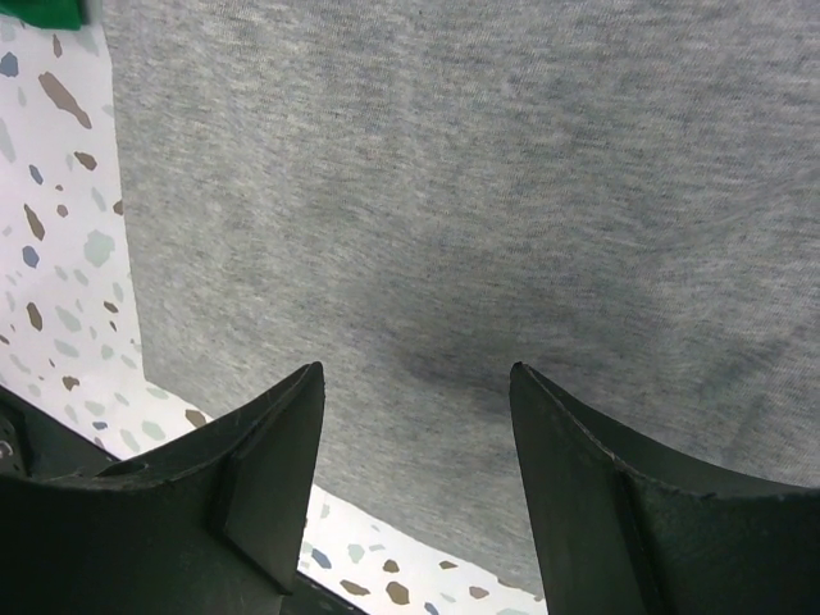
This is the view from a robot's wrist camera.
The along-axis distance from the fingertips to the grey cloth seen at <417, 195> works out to 1.1 in.
